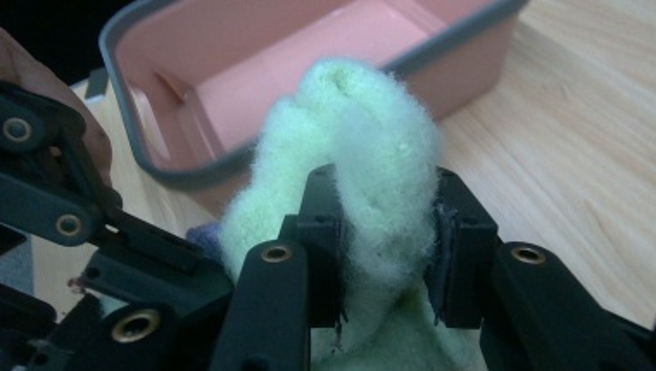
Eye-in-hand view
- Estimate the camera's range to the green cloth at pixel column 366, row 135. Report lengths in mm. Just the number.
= 79
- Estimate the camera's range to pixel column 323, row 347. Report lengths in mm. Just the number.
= 88
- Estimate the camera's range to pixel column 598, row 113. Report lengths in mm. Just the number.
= 256
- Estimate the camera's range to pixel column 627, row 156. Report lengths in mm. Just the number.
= 235
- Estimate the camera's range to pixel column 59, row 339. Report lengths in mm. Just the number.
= 82
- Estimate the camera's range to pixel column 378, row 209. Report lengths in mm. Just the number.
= 79
